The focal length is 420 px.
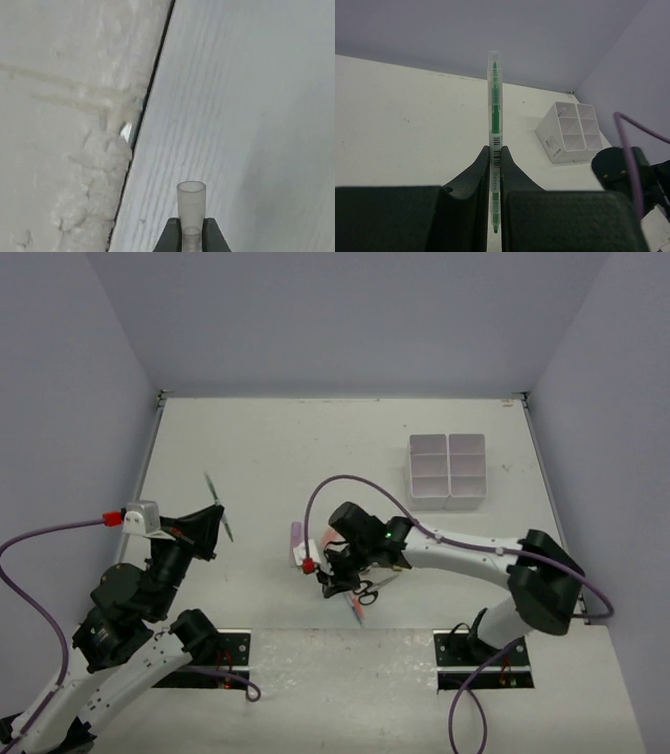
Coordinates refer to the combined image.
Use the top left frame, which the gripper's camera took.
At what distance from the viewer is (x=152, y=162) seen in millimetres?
232

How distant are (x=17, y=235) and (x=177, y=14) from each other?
0.505 ft

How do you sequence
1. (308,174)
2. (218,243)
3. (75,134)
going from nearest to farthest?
(218,243), (308,174), (75,134)

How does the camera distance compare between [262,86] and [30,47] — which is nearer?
[262,86]

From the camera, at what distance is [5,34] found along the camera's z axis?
251 millimetres

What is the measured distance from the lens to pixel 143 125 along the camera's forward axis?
9.24 inches

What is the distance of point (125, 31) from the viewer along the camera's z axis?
235 millimetres

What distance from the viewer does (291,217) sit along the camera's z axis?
0.698 ft

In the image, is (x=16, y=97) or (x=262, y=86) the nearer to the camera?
(x=262, y=86)

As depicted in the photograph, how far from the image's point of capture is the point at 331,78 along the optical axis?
214 millimetres

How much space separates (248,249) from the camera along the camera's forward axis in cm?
21.6

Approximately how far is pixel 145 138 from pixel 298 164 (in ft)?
0.28

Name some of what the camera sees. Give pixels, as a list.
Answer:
- clear-capped pen (191, 198)

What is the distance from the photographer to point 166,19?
236 mm

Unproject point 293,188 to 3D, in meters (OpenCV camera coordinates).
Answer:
(0.067, 0.033, 0.214)

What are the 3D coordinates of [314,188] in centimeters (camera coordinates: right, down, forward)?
(7.7, 3.2, 21.1)

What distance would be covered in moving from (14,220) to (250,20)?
0.568ft

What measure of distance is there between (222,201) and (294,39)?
94 mm
